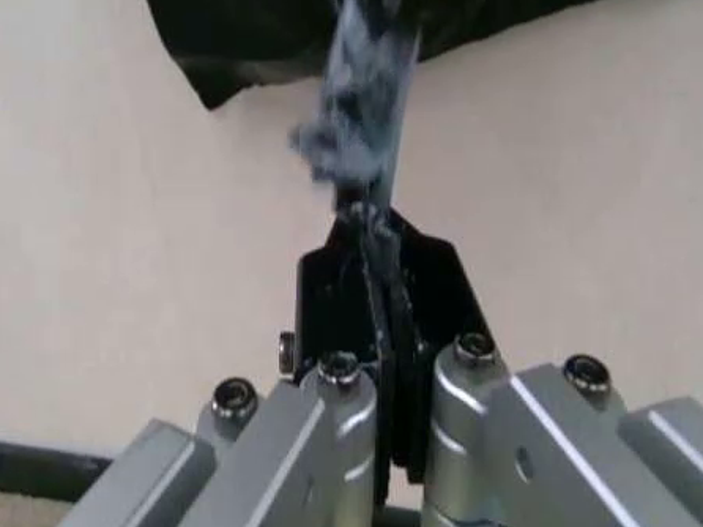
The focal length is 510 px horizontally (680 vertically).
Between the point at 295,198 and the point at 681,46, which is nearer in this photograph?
the point at 681,46

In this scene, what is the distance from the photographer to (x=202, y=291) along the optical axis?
36.8 cm

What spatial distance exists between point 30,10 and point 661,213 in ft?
1.258

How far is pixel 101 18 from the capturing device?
0.300 metres

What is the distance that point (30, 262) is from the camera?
40.4 centimetres

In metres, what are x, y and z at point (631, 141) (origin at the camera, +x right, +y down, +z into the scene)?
(0.137, -0.046, 0.262)

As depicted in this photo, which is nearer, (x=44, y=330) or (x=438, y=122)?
(x=438, y=122)

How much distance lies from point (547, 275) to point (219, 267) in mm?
211

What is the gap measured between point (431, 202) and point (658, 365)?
0.473 ft

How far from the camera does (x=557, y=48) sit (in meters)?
0.254

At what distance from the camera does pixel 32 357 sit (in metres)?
0.452

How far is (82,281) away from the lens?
1.299ft

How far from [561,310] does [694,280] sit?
0.210ft

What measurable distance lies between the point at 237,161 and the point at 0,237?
0.778ft

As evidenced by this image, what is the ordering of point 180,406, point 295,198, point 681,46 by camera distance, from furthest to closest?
1. point 180,406
2. point 295,198
3. point 681,46

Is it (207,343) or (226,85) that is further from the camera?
(207,343)

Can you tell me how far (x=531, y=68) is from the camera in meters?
0.260

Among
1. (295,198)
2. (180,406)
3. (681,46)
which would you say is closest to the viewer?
(681,46)

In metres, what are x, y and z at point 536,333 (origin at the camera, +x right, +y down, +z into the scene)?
(0.109, 0.031, 0.317)

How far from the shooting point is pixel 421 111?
11.12 inches

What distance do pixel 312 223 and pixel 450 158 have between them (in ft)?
0.295

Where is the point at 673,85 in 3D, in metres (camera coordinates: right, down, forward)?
(0.150, -0.062, 0.248)

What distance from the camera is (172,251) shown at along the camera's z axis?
361mm
